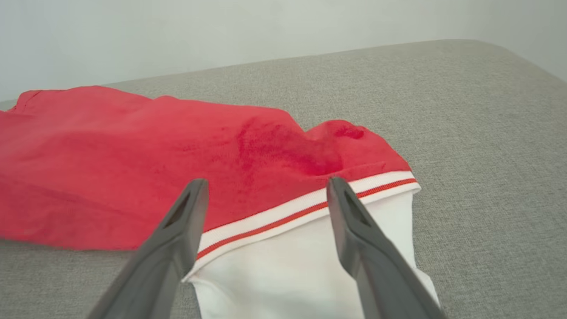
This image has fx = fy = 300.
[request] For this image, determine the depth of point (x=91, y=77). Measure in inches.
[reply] 24.6 in.
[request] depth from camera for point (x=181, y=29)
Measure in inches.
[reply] 23.0 in.
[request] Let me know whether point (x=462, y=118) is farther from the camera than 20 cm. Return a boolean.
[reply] True
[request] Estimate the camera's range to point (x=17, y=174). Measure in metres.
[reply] 0.204 m.
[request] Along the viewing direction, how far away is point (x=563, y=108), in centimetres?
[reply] 28.3 cm.
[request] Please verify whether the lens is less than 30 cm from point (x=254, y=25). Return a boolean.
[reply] False
